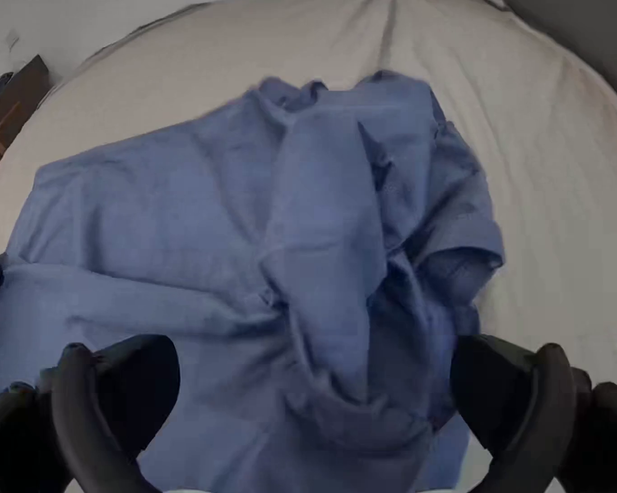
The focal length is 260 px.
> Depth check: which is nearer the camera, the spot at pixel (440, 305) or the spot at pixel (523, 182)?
the spot at pixel (440, 305)
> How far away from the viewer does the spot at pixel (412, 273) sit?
10.7 centimetres
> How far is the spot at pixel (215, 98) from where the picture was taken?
24.9 centimetres
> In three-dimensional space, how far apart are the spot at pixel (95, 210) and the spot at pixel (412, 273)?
27.2 centimetres
